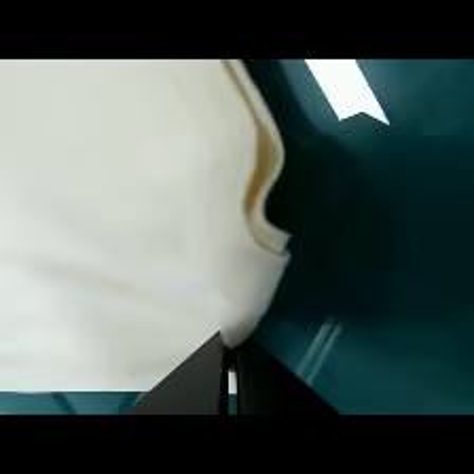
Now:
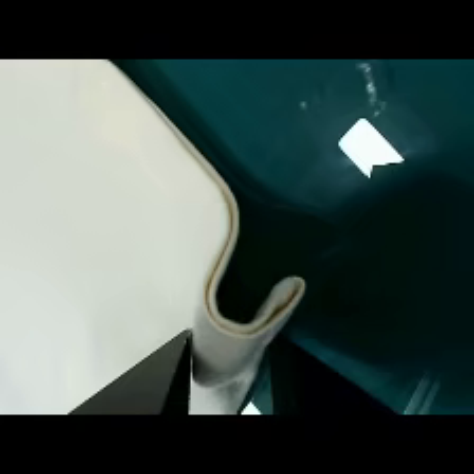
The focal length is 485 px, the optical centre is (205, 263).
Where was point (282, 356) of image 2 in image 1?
on the gripper
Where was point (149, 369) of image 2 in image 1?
on the gripper
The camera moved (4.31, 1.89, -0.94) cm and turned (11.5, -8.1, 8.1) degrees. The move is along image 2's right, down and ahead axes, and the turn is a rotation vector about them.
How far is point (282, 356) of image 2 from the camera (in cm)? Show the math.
Match in image 1: it moves with the camera, so can't triangulate
Estimated depth ≈ 17.1 cm
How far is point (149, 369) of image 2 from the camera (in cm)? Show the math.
Match in image 1: it moves with the camera, so can't triangulate
Estimated depth ≈ 15.5 cm
